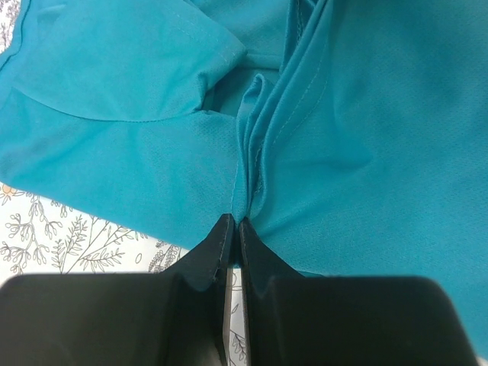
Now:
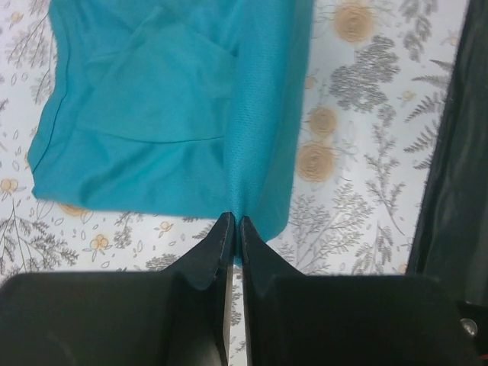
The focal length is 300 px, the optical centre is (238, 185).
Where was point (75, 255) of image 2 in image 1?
out of view
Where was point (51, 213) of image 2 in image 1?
hidden
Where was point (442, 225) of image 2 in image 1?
out of view
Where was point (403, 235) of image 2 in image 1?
out of view
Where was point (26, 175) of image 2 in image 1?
hidden
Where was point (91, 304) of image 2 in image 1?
on the gripper
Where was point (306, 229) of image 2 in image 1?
out of view
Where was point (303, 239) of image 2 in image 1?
out of view
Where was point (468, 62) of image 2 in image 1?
out of view
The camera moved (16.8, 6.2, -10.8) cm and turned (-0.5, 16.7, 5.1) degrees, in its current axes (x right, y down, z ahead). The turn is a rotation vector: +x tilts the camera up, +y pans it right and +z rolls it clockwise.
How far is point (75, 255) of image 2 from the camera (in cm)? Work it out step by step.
In image 1: out of view, so can't triangulate
Depth by eye ≈ 29.2 cm
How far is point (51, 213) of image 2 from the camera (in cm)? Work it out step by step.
In image 1: hidden, so can't triangulate
Depth by eye ≈ 29.3 cm
